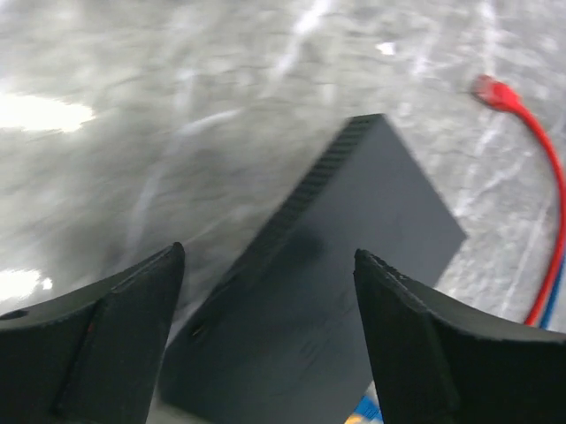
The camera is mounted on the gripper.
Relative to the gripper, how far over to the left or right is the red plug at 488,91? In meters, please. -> 0.141m to the right.
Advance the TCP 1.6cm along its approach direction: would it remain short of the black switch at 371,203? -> Yes.
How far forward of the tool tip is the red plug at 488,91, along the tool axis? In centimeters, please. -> Around 12.8cm.
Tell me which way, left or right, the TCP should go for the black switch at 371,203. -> Right.
